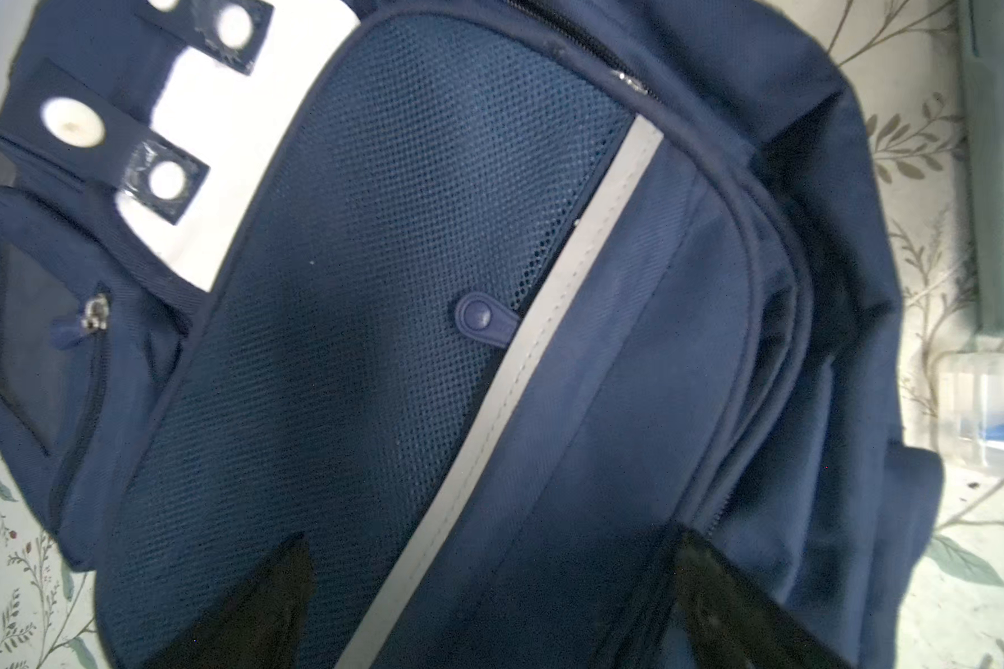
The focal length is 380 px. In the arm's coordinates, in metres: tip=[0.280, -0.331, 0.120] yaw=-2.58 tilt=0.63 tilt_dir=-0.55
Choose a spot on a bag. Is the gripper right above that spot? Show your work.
Bag: pixel (505, 242)
Spot straight below the gripper: (485, 554)
Offset right in the image ≈ 0.006 m
Offset up in the image ≈ 0.073 m
Image right, in the arm's axes = (cos(yaw), sin(yaw)) = (cos(-2.58), sin(-2.58)) = (-0.846, -0.533)
Image up, in the arm's axes = (-sin(yaw), cos(yaw)) = (0.533, -0.846)
Move = offset right * image right + offset up * image up = 0.006 * (-0.846, -0.533) + 0.073 * (0.533, -0.846) = (0.034, -0.065) m
Goal = tip + move = (0.280, -0.331) + (0.034, -0.065) = (0.314, -0.396) m
Distance to move = sqrt(0.034^2 + (-0.065)^2) = 0.073 m
Lined up (within 0.02 m)? 0.073 >= 0.02, so no
